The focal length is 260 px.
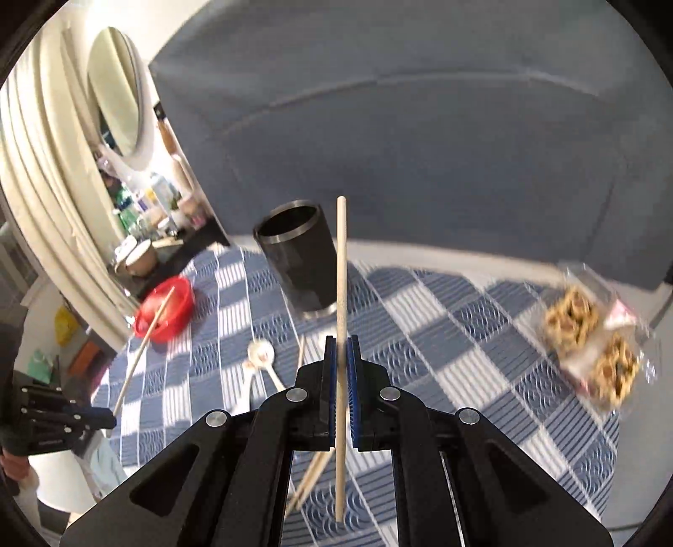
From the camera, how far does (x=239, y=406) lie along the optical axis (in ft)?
1.081

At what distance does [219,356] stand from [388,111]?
1.570 feet

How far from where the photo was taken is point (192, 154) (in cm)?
56.1

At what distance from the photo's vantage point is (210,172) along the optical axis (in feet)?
1.913

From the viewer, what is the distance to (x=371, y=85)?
0.288 metres

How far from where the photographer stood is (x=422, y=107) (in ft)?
0.922

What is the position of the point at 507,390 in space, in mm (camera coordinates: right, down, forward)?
(214, 138, 248)

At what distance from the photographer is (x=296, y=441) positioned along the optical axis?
0.222ft

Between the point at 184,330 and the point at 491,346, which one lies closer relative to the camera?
the point at 491,346

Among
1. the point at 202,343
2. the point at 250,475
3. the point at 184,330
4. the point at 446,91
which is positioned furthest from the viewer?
the point at 184,330

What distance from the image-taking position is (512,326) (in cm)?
30.5

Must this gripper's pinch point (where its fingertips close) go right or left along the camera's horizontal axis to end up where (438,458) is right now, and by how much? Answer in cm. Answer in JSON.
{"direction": "right", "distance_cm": 2.5}

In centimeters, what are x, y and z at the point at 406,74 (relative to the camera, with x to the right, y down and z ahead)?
(9.4, -27.2, 25.5)

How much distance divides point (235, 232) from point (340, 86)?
1.783 ft

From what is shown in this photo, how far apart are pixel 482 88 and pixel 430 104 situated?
0.078 meters

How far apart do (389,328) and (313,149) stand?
32.6cm

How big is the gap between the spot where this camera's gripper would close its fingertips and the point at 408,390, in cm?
21.3

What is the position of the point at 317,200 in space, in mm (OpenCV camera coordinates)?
(-36, -156, 499)

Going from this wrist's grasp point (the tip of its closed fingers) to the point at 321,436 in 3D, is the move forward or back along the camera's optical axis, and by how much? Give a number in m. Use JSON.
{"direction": "back", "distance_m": 0.062}

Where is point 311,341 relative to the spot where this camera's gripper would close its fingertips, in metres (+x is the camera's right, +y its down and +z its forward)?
(-0.038, 0.059, 0.260)

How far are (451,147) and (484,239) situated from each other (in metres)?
0.167

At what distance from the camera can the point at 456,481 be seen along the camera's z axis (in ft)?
0.167

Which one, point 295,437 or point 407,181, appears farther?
point 407,181

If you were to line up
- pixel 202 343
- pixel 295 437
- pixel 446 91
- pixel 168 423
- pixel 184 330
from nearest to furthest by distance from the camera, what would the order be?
pixel 295 437 → pixel 446 91 → pixel 168 423 → pixel 202 343 → pixel 184 330

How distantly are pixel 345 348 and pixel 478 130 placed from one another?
0.331 meters

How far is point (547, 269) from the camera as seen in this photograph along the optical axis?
340 millimetres

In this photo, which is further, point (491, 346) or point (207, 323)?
point (207, 323)
